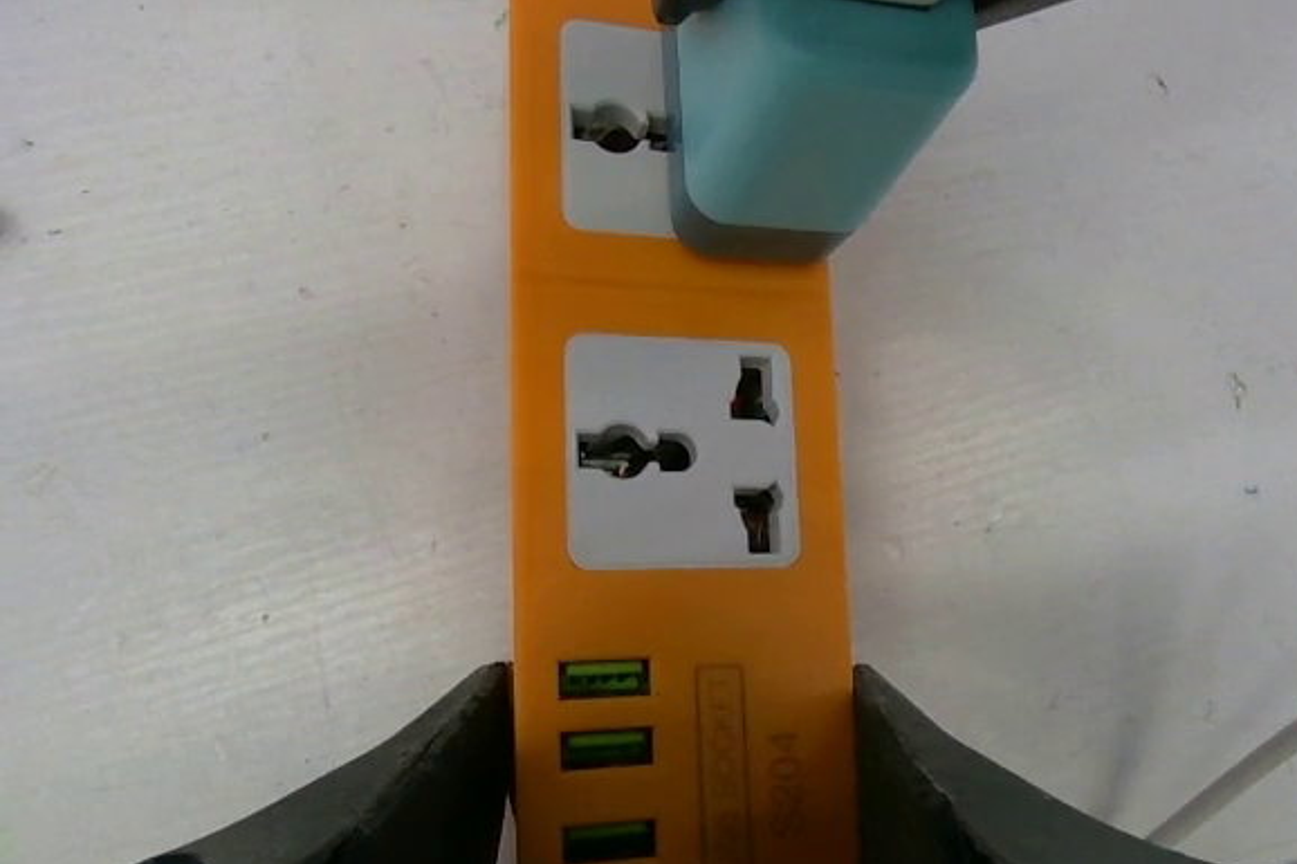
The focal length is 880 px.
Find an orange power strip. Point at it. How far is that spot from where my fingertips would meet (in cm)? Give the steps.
Where the fingertips would meet: pixel (684, 686), depth ≈ 14.8 cm
Orange power strip: pixel (676, 281), depth ≈ 12.7 cm
Ahead = object depth - fingertip depth = 12.7 - 14.8 = -2.1 cm
Right of the fingertips ≈ 0.0 cm
Down from the fingertips ≈ -6.2 cm
Total distance = √(ahead² + right² + down²) = √((-2.1)² + 0.0² + (-6.2)²) = 6.5 cm
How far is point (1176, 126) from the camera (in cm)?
17.7
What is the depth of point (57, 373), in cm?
15.2
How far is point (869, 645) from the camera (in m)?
0.16
